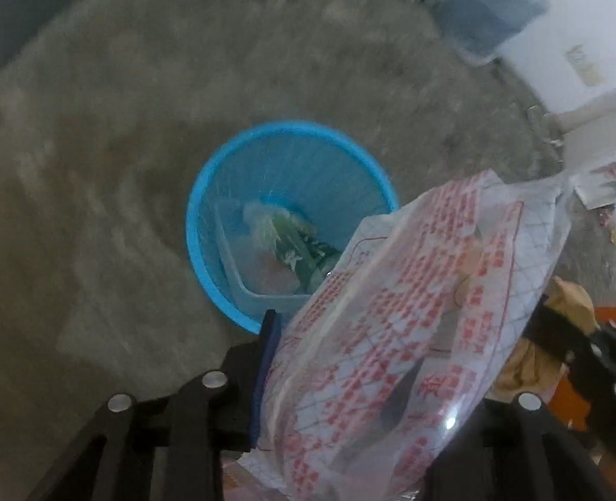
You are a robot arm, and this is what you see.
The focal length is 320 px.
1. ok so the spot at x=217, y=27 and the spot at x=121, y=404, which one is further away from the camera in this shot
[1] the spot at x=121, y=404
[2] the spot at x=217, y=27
[2]
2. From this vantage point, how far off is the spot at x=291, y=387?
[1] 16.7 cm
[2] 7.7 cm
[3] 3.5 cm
[2]
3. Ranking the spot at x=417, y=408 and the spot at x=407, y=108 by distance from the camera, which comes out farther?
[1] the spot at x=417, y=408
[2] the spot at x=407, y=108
[2]
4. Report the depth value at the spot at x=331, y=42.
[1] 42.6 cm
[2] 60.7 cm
[2]
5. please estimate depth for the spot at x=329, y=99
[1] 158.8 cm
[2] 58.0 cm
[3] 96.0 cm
[2]
